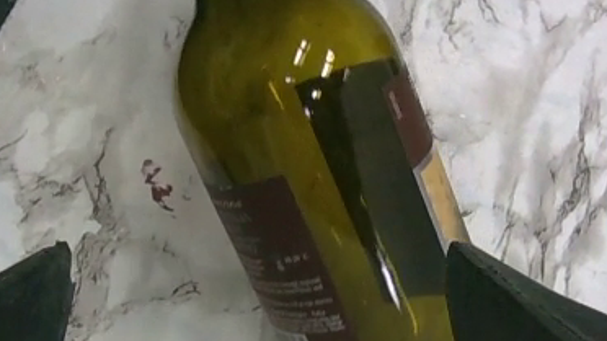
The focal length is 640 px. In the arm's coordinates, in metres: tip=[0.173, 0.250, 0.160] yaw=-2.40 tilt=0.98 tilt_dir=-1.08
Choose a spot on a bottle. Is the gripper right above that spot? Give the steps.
Bottle: at (302, 123)
Going straight down, the gripper lands at: (153, 244)
Gap right in the picture ≈ 0.020 m
Gap up in the picture ≈ 0.036 m
Picture right, in the arm's axes = (cos(yaw), sin(yaw)) = (cos(-2.40), sin(-2.40)) = (-0.737, -0.675)
Picture up, in the arm's axes = (-sin(yaw), cos(yaw)) = (0.675, -0.737)
Move = gap right × picture right + gap up × picture up = 0.020 × (-0.737, -0.675) + 0.036 × (0.675, -0.737) = (0.010, -0.040) m
Target = tip + move = (0.173, 0.250) + (0.010, -0.040) = (0.183, 0.210) m
Length of the move = √(0.010² + (-0.040)²) = 0.041 m
Lined up (within 0.02 m)? 0.041 ≥ 0.02, so no
